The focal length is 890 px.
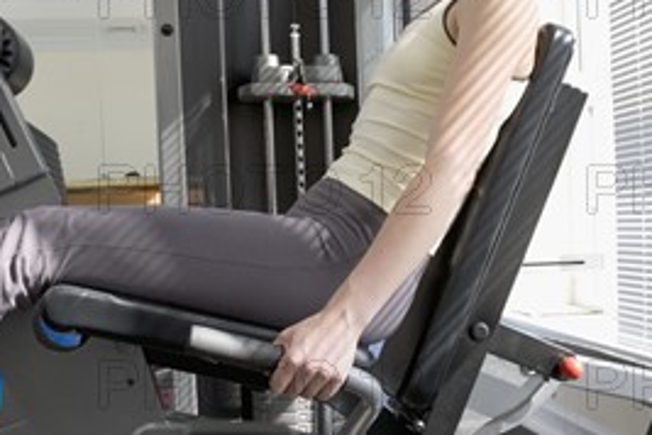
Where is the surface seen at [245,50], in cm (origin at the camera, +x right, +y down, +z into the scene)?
(-19, -38, 208)

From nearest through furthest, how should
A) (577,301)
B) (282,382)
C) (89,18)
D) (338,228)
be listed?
(282,382) < (338,228) < (577,301) < (89,18)

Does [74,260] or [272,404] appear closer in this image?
[74,260]

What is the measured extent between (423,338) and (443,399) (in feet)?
0.34

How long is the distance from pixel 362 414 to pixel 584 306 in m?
1.90

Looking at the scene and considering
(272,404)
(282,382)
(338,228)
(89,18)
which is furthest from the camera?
(89,18)

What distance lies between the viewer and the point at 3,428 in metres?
2.27

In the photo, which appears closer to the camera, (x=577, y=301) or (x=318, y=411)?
(x=318, y=411)

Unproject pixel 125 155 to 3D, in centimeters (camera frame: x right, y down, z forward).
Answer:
(-86, -27, 387)

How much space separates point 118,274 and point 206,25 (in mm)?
1020

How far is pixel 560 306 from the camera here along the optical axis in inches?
116

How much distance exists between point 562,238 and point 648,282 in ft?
2.20

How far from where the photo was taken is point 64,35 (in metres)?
4.03

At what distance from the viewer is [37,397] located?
123 cm

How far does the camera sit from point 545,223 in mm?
2895

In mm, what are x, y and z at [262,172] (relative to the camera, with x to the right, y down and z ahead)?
(-147, -103, 2075)

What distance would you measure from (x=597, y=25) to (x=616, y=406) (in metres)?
1.07

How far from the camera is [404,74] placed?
1.37 meters

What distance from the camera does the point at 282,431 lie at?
0.45 meters

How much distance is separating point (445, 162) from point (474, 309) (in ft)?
0.67

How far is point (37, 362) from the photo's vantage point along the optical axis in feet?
4.02

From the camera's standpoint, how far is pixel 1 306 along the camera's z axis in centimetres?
114
